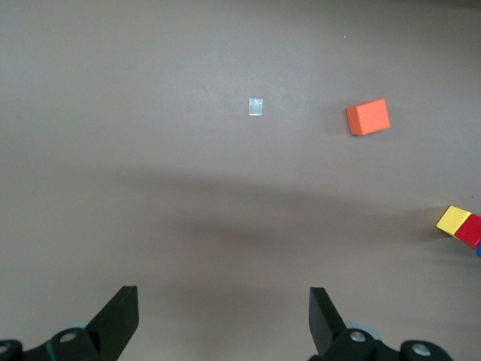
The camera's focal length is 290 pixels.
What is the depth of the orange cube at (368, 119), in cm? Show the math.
Real span ≈ 4.9 cm
Edges: (365, 103), (372, 132)
Span in pixels = sqrt((372 - 365)^2 + (132 - 103)^2) = 30 px
Depth = focal length * real span / span in pixels = 290 * 4.9 / 30 = 47.4 cm
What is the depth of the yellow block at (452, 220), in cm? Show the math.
Real span ≈ 5.0 cm
Edges: (445, 231), (460, 209)
Span in pixels = sqrt((460 - 445)^2 + (231 - 209)^2) = 27 px
Depth = focal length * real span / span in pixels = 290 * 5.0 / 27 = 53.7 cm
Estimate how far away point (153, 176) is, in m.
0.539
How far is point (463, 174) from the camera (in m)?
0.555
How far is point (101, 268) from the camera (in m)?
0.569
